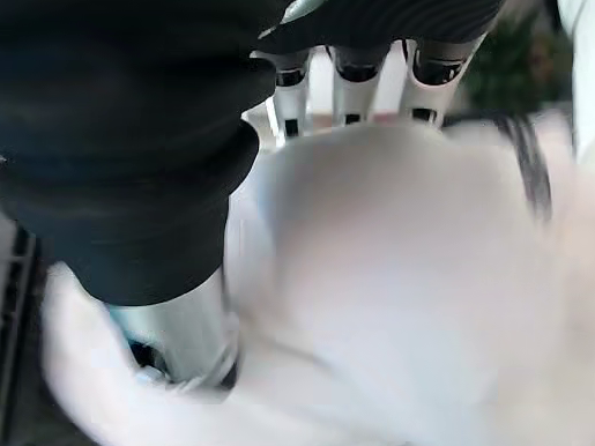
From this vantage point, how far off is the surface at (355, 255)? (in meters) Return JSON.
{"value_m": 0.101}
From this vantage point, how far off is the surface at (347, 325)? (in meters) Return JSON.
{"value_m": 0.101}
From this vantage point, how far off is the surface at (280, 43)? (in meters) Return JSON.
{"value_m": 0.095}
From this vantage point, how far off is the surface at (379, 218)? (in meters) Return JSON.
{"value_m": 0.105}
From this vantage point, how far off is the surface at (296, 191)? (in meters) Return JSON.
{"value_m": 0.109}
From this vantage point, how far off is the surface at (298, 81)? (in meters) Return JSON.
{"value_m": 0.131}
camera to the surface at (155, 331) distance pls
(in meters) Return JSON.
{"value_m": 0.085}
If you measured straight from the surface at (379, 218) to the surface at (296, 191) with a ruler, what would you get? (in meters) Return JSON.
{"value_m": 0.026}
